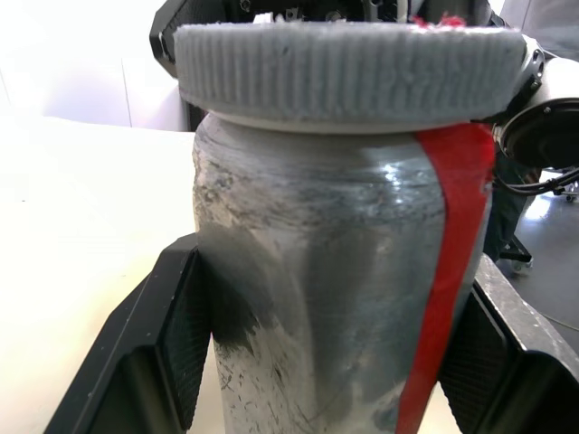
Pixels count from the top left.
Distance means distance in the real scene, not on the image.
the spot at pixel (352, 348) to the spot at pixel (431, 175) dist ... 1.2 inches
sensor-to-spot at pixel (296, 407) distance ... 2.7 inches
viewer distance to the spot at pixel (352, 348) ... 2.4 inches
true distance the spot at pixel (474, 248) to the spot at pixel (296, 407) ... 1.8 inches
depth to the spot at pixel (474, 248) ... 2.4 inches
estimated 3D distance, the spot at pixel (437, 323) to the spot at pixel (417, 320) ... 0.2 inches
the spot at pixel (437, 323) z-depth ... 2.5 inches
